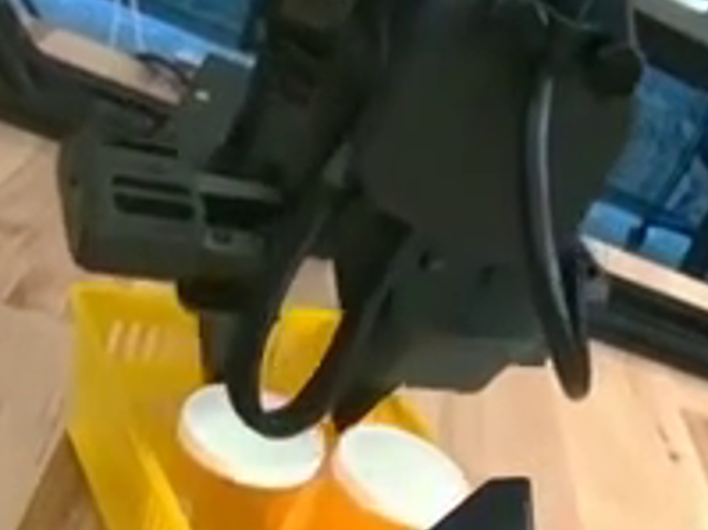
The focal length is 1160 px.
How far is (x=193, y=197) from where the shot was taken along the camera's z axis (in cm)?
36.0

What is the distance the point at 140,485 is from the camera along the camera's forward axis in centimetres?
37.3

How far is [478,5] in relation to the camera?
259mm

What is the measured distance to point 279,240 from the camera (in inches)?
13.73

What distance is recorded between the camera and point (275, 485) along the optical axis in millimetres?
362

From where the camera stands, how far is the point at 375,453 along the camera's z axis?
1.244ft

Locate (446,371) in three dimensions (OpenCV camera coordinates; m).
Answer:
(0.028, 0.032, 0.343)

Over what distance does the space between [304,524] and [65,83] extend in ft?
1.27

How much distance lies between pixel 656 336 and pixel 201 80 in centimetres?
33.0

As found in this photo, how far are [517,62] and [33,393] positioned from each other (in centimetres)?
27.4

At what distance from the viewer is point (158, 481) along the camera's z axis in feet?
1.18

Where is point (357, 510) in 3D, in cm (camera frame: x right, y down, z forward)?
(0.2, 7.8, 37.0)

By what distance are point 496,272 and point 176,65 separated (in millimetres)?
559

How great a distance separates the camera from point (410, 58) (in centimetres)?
26.6

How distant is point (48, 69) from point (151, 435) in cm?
35.3

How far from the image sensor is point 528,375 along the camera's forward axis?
0.63m

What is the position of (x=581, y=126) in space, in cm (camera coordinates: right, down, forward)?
(5.4, -3.3, 26.9)
